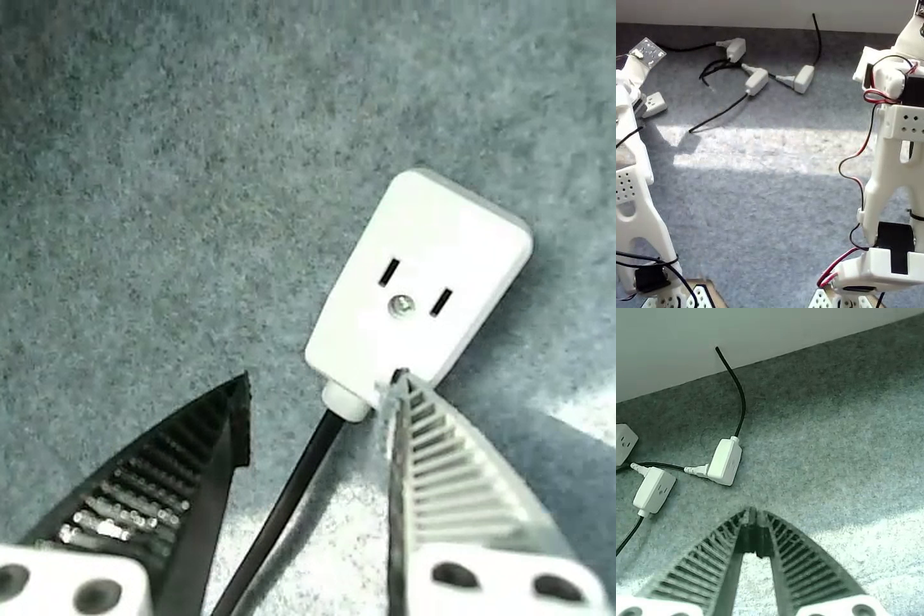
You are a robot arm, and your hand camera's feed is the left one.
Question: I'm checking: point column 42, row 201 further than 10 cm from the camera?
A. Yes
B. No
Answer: A.

